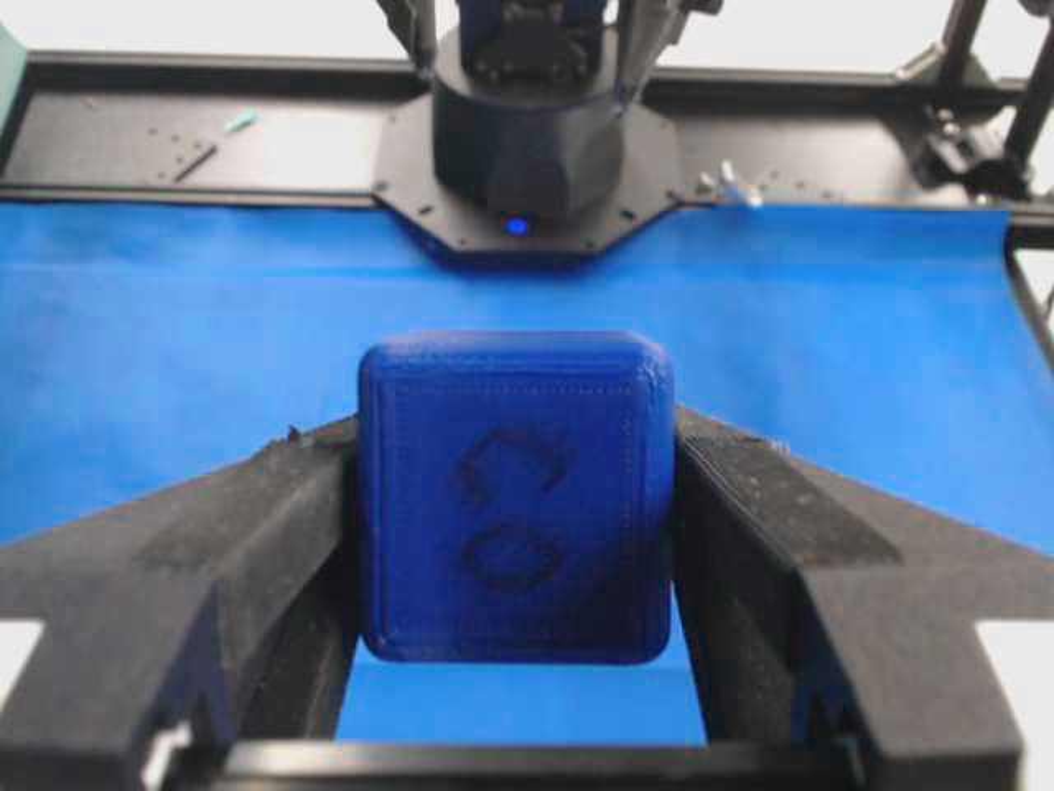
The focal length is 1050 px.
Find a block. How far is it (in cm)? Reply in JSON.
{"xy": [514, 496], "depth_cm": 13.0}
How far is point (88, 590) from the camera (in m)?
0.091
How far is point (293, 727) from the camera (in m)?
0.123
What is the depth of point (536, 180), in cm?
63.2
